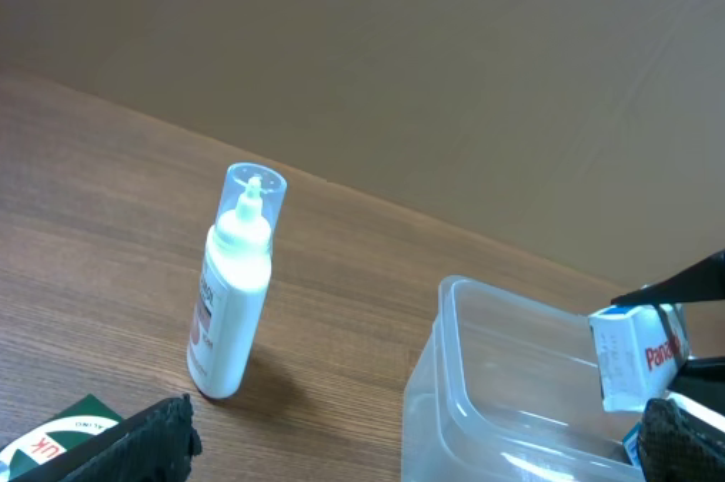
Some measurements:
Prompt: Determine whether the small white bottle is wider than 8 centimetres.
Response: No

